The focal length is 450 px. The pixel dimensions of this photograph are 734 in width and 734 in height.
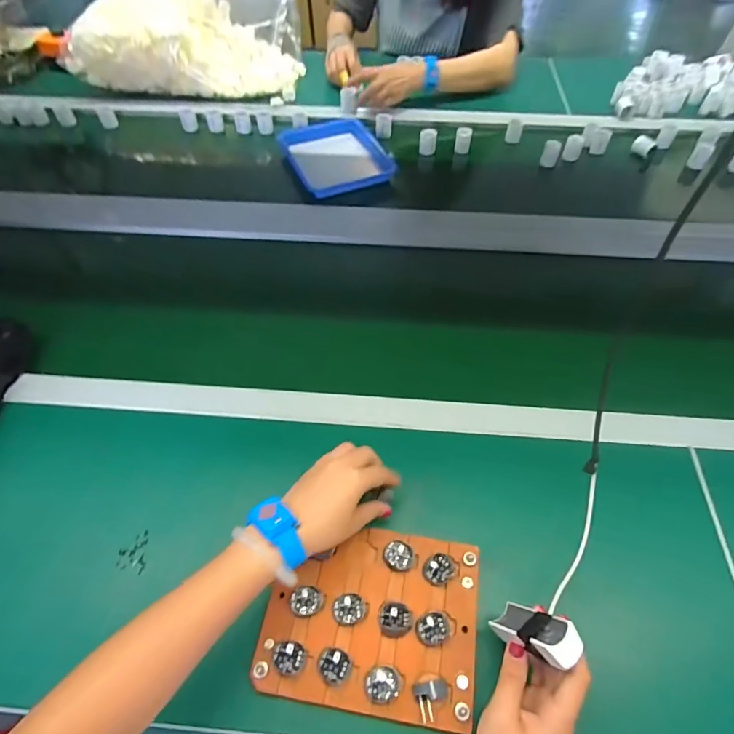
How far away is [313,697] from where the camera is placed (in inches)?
14.73

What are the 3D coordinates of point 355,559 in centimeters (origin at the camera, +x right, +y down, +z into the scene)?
(-1.1, 18.9, 44.0)

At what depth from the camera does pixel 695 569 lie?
459mm

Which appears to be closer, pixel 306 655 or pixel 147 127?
pixel 306 655

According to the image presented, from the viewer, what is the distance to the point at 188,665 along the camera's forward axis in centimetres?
31.4

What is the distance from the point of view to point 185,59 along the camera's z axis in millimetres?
921

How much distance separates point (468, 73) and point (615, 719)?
42.72 inches

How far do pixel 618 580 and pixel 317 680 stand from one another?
13.92 inches

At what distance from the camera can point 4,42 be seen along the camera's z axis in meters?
0.98

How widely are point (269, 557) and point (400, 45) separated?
116.7cm

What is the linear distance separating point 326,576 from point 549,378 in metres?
0.53

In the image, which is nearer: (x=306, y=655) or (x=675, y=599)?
(x=306, y=655)

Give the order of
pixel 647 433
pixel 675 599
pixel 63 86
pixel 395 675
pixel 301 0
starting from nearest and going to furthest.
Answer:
pixel 395 675, pixel 675 599, pixel 647 433, pixel 63 86, pixel 301 0

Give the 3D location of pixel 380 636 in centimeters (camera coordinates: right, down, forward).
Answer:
(1.2, 24.1, 39.7)

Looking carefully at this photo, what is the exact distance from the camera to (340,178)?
89.9 centimetres

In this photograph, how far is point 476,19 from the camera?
3.229ft

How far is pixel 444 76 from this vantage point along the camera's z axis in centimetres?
94.4

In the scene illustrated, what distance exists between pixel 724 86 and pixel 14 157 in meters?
1.64

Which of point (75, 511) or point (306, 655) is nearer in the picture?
point (306, 655)

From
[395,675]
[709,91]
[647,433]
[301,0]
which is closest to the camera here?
[395,675]

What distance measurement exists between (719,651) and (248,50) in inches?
51.55

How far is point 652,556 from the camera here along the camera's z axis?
1.616 ft

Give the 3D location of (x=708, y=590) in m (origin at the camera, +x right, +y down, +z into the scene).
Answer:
(0.342, 0.224, 0.444)
